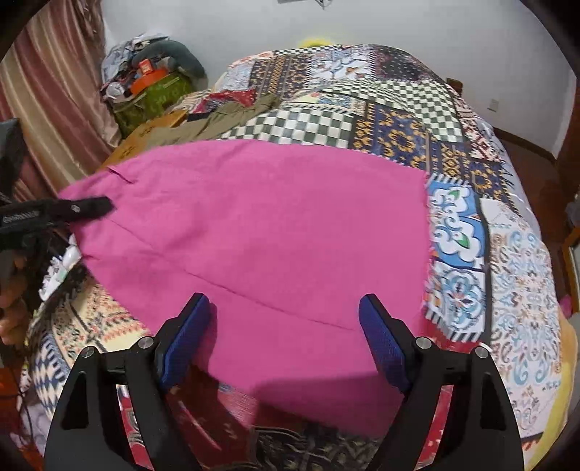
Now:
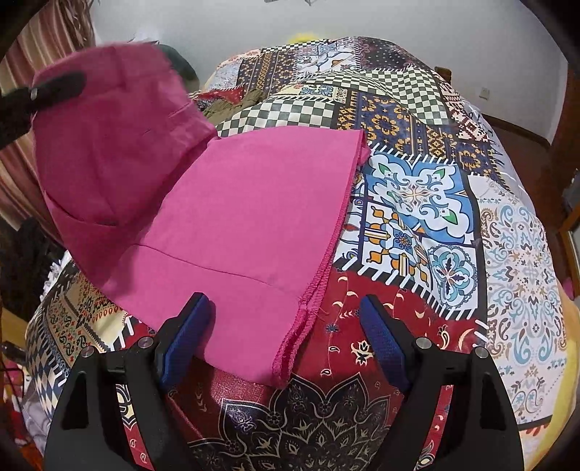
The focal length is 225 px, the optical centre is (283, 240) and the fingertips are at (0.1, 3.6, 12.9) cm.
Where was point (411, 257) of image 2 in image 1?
[426, 283]
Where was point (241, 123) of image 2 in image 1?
[256, 130]
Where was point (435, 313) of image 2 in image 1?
[444, 335]
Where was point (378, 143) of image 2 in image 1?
[395, 160]
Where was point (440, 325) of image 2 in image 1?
[448, 346]
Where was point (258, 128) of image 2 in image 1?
[274, 136]
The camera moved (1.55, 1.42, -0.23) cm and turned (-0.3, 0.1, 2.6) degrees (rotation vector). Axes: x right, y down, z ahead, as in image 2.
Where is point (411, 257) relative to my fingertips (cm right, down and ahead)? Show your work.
Match in image 1: (426, 283)
Lens distortion: too large to triangulate
Depth by eye: about 14.3 cm
Right of the camera: about 9.2 cm
Down from the camera: about 1.3 cm
From the fingertips = (right, down, depth) - fingertips = (9.2, 1.3, 14.3) - (0.1, 3.6, 12.9) = (9.1, -2.3, 1.4) cm
Between the fingers? no
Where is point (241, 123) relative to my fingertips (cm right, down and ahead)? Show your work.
Match in image 1: (256, 130)
Lens distortion: too large to triangulate
Depth by eye: about 28.7 cm
Right of the camera: about -6.0 cm
Down from the camera: about -16.7 cm
From the fingertips = (right, down, depth) - fingertips = (-6.0, -16.7, 28.7) - (0.1, 3.6, 12.9) = (-6.1, -20.3, 15.8) cm
Between the fingers? no
